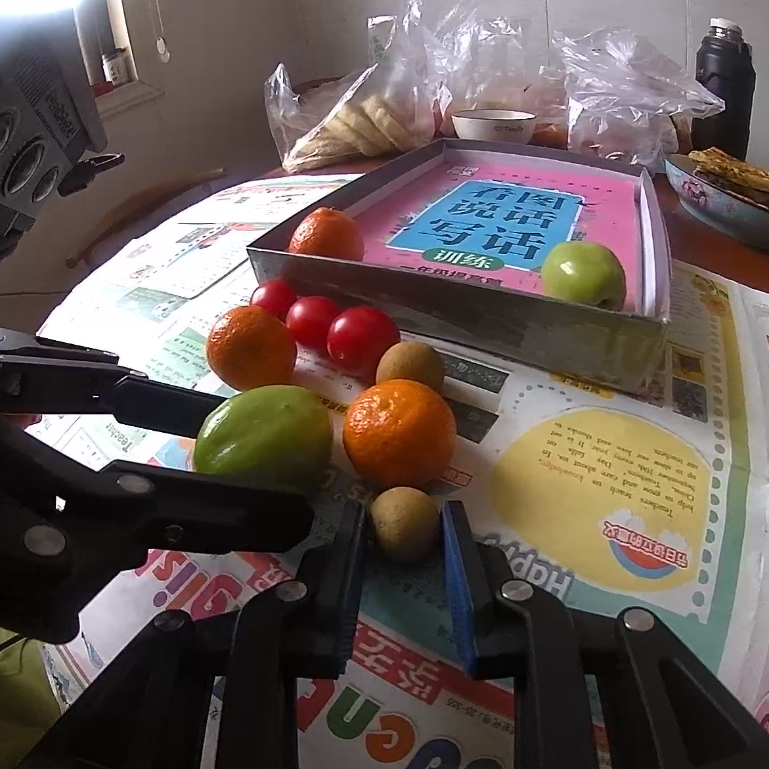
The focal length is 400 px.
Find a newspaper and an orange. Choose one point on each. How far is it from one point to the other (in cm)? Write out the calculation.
Newspaper: pixel (747, 458), depth ~ 13.0 cm
Orange: pixel (397, 435), depth ~ 12.4 cm
Offset across the image ~ 15.4 cm
Depth offset = 13.0 - 12.4 = 0.6 cm
Distance = sqrt(offset across the image**2 + depth offset**2) = sqrt(15.4**2 + 0.6**2) = 15.4 cm
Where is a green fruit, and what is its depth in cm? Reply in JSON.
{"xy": [270, 437], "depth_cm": 12.2}
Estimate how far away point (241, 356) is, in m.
0.16
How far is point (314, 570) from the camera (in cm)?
8.8
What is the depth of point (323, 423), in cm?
13.8
